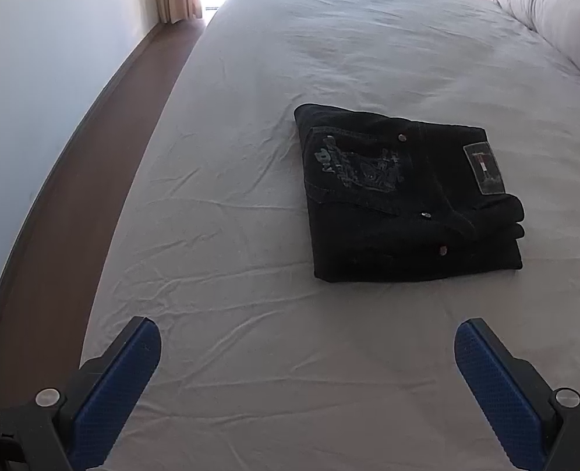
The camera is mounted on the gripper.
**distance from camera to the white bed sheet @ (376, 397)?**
0.18 m

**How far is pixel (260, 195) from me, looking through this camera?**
0.27 m

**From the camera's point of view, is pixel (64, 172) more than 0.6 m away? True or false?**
true

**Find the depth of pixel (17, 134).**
0.88 m

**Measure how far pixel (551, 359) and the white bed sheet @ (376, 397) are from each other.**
0.13 m

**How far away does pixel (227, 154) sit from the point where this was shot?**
0.30 m

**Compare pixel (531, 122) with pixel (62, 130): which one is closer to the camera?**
pixel (531, 122)

